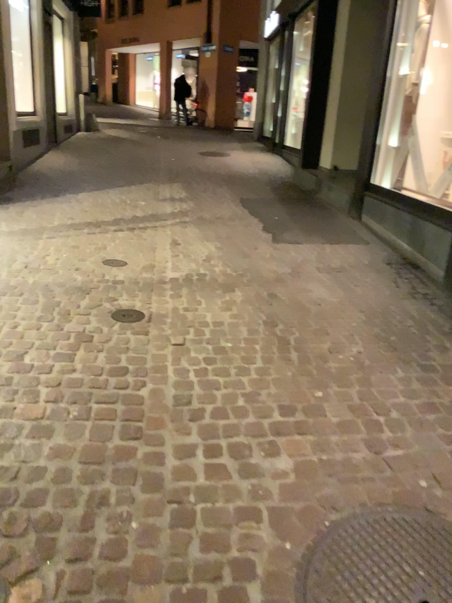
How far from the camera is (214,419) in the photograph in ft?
6.97

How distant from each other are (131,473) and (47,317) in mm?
1344

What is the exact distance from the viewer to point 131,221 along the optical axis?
4.95 m

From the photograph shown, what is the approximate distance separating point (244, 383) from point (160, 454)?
2.05ft

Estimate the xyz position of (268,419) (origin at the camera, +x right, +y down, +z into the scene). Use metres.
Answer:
(0.19, 0.53, 2.13)

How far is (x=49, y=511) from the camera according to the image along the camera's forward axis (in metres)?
1.61

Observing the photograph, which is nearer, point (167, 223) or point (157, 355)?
point (157, 355)

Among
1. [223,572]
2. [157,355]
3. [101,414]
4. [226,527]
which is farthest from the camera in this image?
[157,355]

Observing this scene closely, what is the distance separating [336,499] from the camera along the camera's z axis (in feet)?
5.71

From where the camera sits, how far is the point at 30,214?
493 centimetres

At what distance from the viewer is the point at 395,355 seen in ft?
8.80

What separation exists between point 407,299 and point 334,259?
2.88 ft

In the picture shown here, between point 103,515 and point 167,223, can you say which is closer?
point 103,515

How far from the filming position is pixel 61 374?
234 cm

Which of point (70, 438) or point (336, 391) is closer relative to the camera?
point (70, 438)

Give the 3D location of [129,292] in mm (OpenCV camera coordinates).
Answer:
(-636, -19, 3312)

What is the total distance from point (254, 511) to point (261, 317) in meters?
1.52

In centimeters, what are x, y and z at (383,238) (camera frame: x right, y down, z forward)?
(153, -55, 478)

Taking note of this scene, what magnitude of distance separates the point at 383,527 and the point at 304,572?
33 cm

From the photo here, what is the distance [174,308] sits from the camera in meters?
3.14

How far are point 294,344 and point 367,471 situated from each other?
998 mm

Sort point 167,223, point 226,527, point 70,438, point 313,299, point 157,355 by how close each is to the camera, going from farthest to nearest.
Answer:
point 167,223, point 313,299, point 157,355, point 70,438, point 226,527

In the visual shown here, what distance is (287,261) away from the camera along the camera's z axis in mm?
4062
